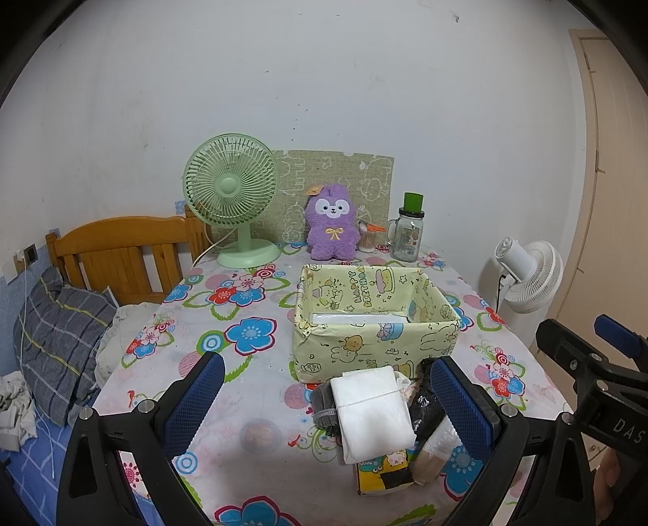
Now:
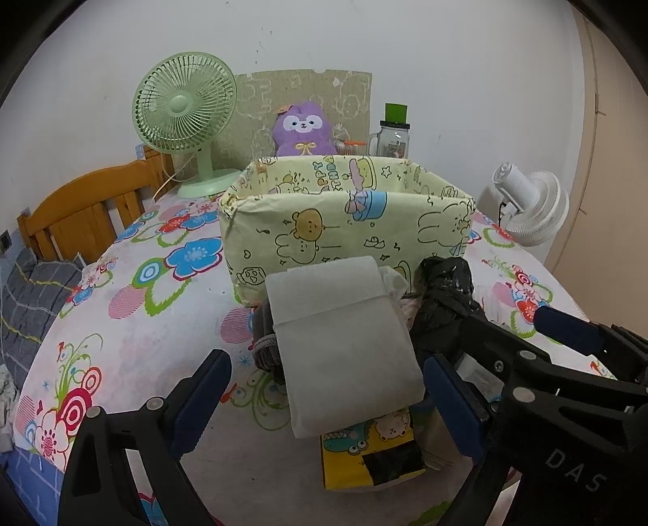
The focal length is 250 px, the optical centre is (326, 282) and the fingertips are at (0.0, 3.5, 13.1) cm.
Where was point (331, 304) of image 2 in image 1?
[369, 396]
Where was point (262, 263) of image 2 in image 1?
[320, 361]
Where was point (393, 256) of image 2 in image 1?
[403, 358]
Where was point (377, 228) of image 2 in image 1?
[395, 344]
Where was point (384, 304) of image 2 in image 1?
[397, 395]
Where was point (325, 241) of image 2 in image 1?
[362, 351]
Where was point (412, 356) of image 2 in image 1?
[409, 423]
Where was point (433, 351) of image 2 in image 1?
[422, 418]
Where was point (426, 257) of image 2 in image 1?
[424, 358]
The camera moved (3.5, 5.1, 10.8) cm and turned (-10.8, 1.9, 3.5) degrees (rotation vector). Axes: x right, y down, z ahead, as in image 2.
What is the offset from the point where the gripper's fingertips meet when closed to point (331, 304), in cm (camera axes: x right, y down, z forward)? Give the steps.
Match in image 1: (369, 396)
Lens distortion: too large to triangulate
Estimated depth ≈ 12.8 cm
Right of the camera = (x - centre x) · depth / focal length = (331 - 326) · 12.8 / 250 = 0.3 cm
Down from the camera = (y - centre y) · depth / focal length = (304 - 282) · 12.8 / 250 = 1.1 cm
Offset = (right, down, depth) - fingertips = (0.3, 1.1, 12.8) - (0.0, 3.5, 13.1) = (0.3, -2.4, -0.3) cm
Between the fingers? no
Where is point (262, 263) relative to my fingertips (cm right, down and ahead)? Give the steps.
Match in image 1: (320, 361)
Lens distortion: small
Corrected for the turn = (320, 361) rotated by (10.8, -1.9, -3.5) degrees = (315, 312)
Parallax in x = 315 - 262 = 53 px
Pixels from centre = 315 - 326 = -11 px
Depth = (focal length · move right - pixels from centre · move ahead) / parallax = (250 · 3.5 - (-11) · 10.8) / 53 = (875 - (-118.8)) / 53 = 993.8 / 53 = 18.8 cm
Right of the camera = (x - centre x) · depth / focal length = (262 - 326) · 18.8 / 250 = -4.8 cm
Down from the camera = (y - centre y) · depth / focal length = (263 - 282) · 18.8 / 250 = -1.4 cm
Offset = (right, down, depth) - fingertips = (-4.8, -1.4, 18.8) - (0.0, 3.5, 13.1) = (-4.8, -4.9, 5.7) cm
Between the fingers? no
